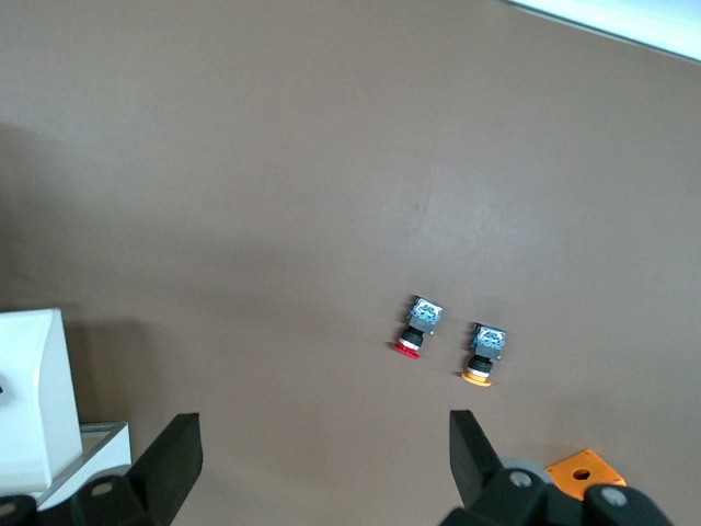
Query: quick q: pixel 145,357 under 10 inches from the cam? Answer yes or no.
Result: No.
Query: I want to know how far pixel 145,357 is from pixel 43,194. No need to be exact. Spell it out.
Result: Ten inches.
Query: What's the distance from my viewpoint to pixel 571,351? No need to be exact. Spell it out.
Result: Twenty-three inches.
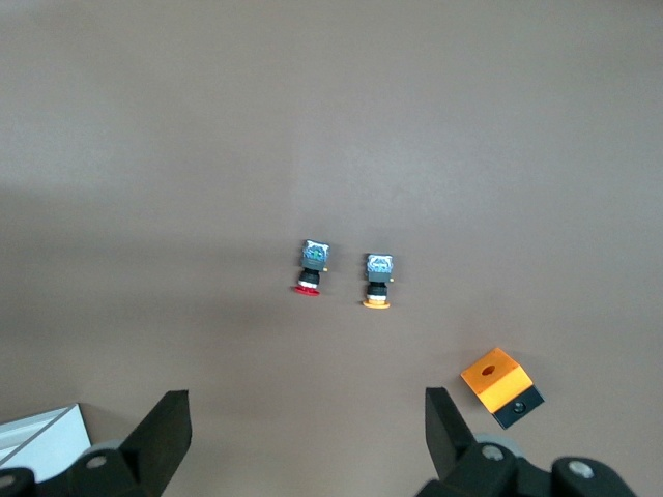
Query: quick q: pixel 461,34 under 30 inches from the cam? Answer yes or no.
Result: Yes.
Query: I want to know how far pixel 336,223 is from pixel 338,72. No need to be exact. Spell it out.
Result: Eight inches.
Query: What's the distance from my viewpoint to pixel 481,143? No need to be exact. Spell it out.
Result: Twenty-three inches.
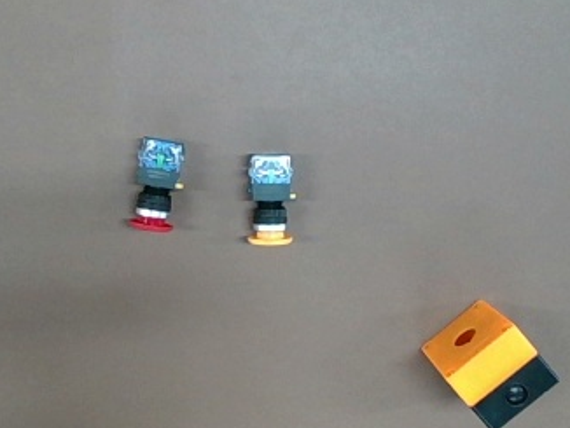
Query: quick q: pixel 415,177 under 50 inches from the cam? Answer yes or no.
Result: Yes.
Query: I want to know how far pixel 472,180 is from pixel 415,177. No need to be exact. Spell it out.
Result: Two inches.
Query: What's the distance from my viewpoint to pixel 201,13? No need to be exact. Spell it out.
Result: Twenty-two inches.
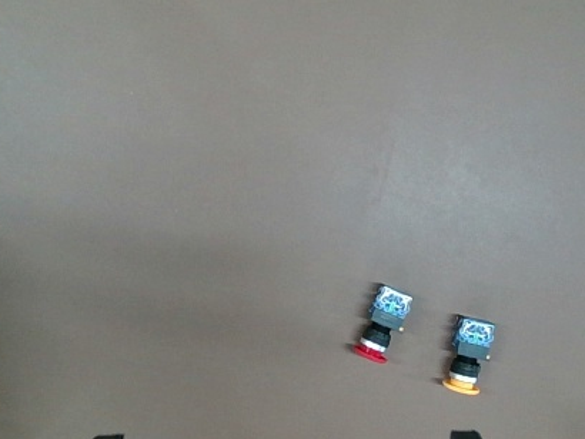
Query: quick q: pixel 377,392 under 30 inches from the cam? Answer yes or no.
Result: Yes.
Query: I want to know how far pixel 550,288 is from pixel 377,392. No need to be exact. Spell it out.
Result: Nine inches.
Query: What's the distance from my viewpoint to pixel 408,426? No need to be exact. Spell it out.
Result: Twenty-three inches.
